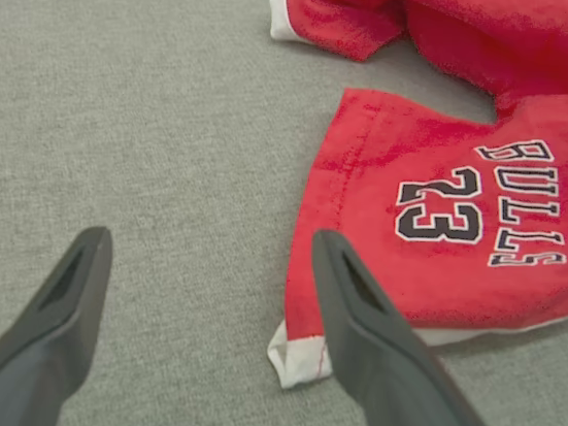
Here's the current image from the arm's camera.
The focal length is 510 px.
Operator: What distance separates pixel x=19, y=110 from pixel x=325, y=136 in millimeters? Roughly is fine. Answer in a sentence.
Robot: Pixel x=19, y=110 and pixel x=325, y=136 sit about 139 mm from each other.
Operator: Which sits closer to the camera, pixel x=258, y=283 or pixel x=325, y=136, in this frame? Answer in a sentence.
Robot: When pixel x=258, y=283 and pixel x=325, y=136 are compared by distance to the camera, the closer is pixel x=258, y=283.
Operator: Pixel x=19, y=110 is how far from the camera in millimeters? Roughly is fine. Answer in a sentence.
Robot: From the viewpoint of this photo, pixel x=19, y=110 is 214 mm away.
